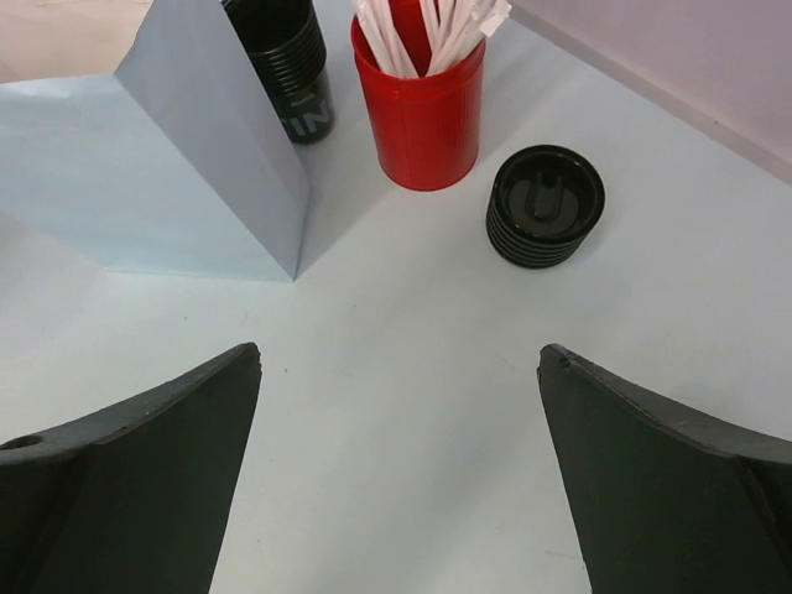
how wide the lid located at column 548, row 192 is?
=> 0.087 m
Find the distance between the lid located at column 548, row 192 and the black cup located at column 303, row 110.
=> 0.244 m
